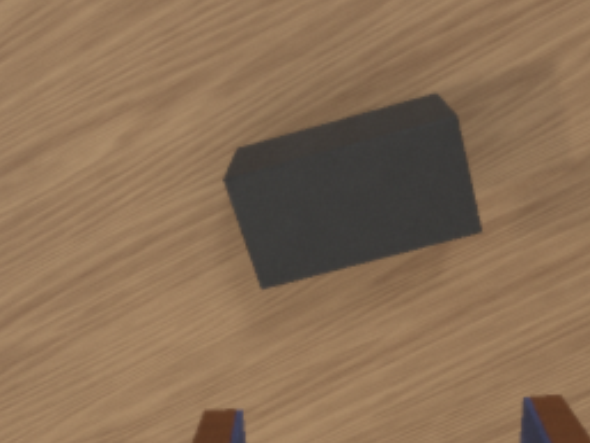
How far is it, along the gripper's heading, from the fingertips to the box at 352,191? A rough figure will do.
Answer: roughly 5 centimeters
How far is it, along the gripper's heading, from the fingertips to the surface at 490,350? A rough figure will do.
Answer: roughly 9 centimeters
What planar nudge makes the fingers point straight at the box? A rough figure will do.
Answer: left: 0 centimeters, then up: 4 centimeters
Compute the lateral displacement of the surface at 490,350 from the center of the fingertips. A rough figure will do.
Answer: right: 5 centimeters
